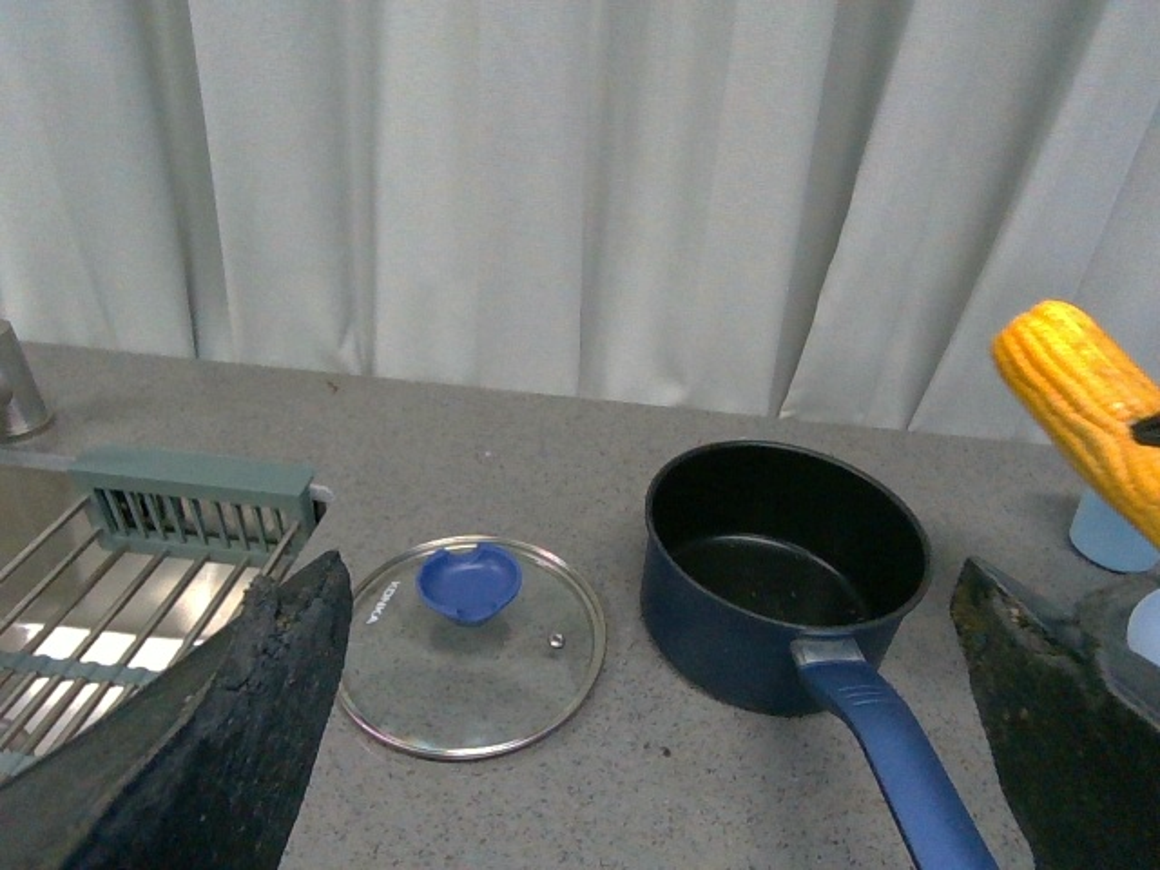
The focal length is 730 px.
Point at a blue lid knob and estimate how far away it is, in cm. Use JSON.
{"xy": [473, 584], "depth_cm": 43.0}
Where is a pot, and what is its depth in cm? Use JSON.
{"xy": [787, 562], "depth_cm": 52.4}
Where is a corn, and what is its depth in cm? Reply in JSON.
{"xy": [1084, 390], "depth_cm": 33.3}
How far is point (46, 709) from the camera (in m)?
0.482
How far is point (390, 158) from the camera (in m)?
0.606
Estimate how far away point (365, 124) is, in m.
0.602
